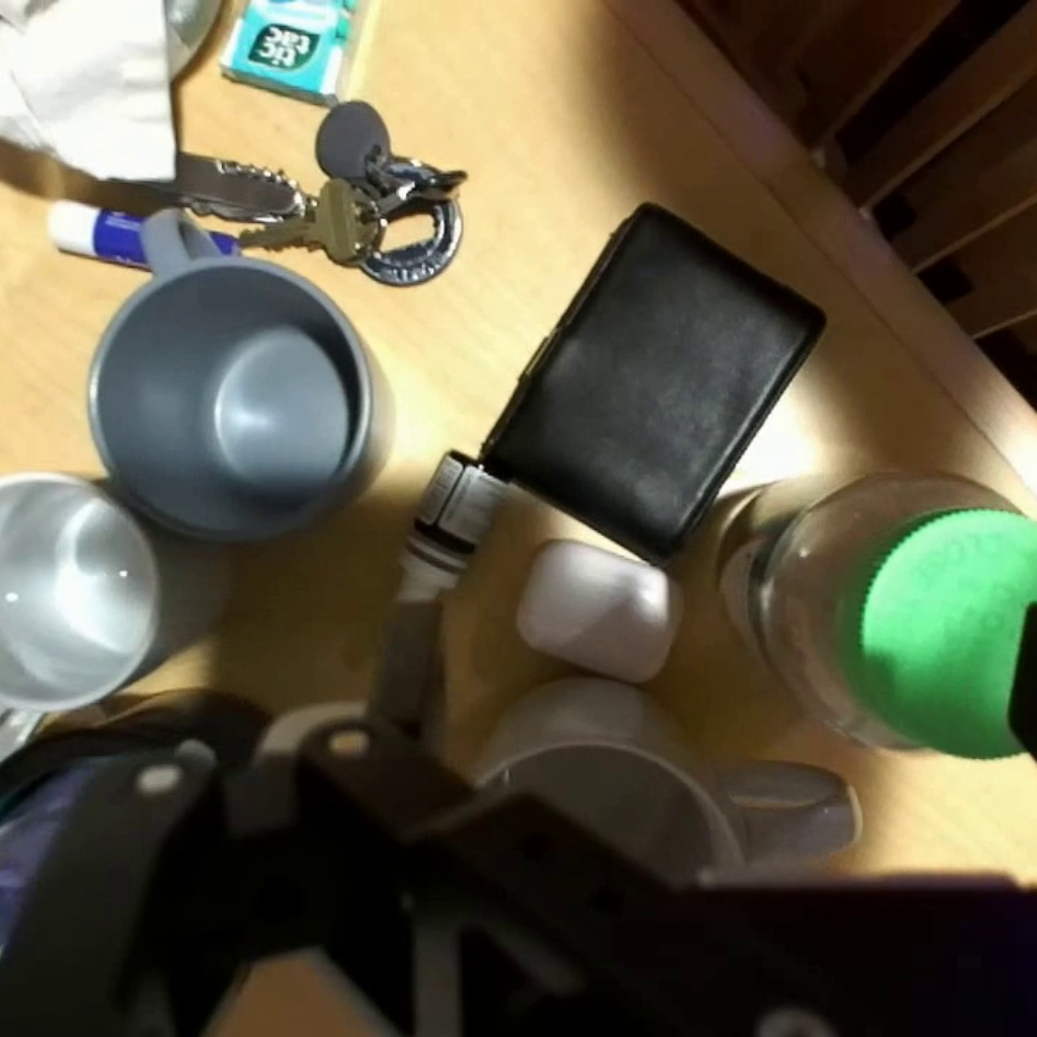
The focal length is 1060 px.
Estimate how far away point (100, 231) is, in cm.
39.3
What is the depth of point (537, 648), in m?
0.41
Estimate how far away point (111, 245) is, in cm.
39.4
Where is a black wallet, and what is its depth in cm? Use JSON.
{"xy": [664, 365], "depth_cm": 38.1}
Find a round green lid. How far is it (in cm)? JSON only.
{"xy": [977, 563], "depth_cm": 19.6}
